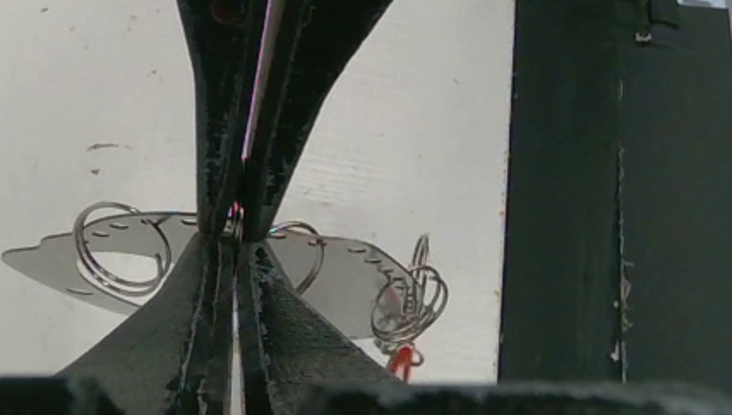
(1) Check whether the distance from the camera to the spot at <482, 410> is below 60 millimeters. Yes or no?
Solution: Yes
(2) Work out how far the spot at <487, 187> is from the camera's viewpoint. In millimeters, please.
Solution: 434 millimeters
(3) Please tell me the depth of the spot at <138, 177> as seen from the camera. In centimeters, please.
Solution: 41.5 centimeters
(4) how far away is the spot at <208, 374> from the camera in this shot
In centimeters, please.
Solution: 8.0 centimeters
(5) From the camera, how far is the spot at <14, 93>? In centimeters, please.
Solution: 42.5 centimeters
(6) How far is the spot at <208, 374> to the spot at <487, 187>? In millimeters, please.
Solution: 364 millimeters
